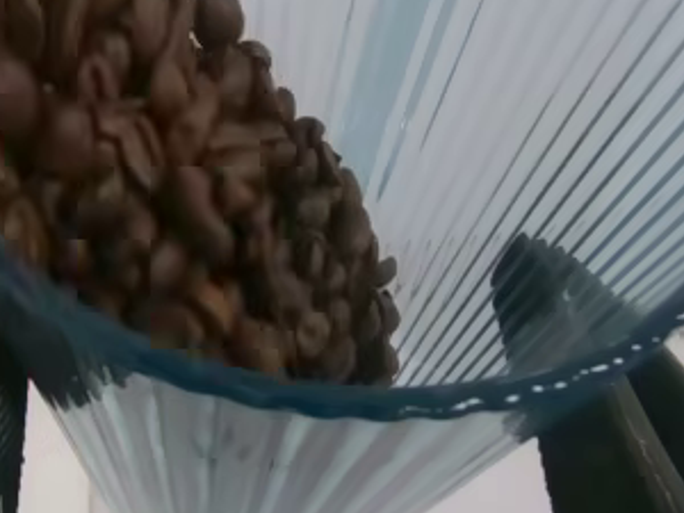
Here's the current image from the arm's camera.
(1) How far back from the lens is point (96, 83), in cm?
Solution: 9.5cm
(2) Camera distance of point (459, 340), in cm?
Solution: 13.7cm
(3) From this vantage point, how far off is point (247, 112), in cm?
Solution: 11.8cm
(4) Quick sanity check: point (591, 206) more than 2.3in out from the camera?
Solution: Yes
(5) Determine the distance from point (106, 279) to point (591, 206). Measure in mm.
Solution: 71mm
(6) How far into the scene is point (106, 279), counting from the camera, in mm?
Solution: 99mm
